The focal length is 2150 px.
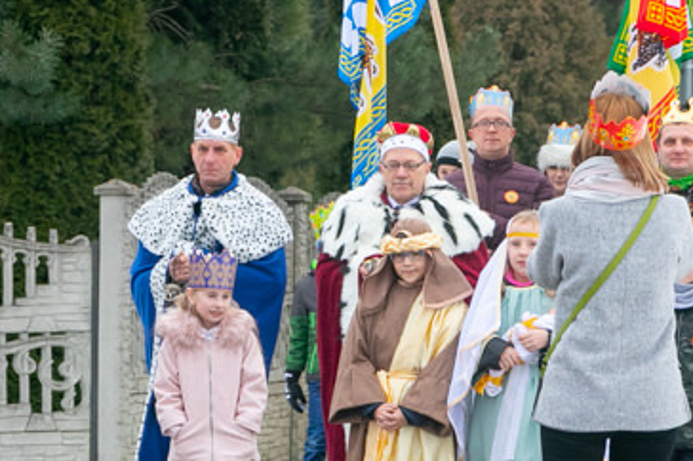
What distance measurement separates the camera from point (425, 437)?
8.91 m

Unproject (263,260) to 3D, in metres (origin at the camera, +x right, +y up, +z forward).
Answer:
(-0.38, -0.14, 9.91)

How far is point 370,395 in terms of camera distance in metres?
8.86

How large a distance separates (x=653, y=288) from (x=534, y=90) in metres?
37.8

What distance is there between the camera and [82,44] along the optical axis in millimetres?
16122

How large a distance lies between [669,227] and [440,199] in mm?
2768

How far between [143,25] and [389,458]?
27.1ft

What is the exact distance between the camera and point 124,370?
12.3 m

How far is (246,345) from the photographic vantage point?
9200 mm

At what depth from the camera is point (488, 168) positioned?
1103 cm

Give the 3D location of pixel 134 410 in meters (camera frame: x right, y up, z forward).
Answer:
(-1.22, -1.03, 12.38)

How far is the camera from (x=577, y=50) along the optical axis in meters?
45.3

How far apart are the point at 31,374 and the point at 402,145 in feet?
11.7

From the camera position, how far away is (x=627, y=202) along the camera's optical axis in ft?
22.4

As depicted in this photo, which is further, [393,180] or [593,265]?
[393,180]

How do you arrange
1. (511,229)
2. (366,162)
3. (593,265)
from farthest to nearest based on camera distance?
(366,162), (511,229), (593,265)

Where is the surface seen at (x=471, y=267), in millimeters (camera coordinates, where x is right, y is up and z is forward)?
(570, -170, 9849)

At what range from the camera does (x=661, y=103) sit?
1174cm

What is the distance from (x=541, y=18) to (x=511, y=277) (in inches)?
1417

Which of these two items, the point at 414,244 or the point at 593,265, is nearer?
the point at 593,265

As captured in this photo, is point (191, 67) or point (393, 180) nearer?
point (393, 180)

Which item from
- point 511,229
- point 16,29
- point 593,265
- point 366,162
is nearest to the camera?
point 593,265

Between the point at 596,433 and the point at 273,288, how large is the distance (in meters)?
3.43
